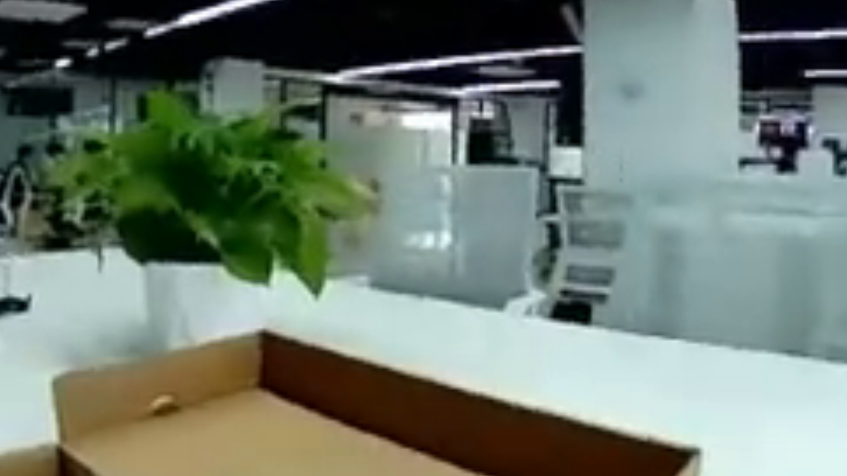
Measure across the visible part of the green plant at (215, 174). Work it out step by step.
Real span ≈ 17.1 cm
Opposite edges: (195, 259), (228, 120)
Apparent span = √((228 - 195)² + (259 - 120)²) = 143 px
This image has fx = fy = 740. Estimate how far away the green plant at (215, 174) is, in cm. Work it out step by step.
Depth = focal length · real span / apparent span = 740 · 17.1 / 143 = 88.5 cm
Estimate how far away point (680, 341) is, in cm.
104.9
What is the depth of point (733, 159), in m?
5.022
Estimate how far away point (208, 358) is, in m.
0.447
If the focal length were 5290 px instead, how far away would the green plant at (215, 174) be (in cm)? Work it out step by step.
Depth = focal length · real span / apparent span = 5290 · 17.1 / 143 = 632.6 cm
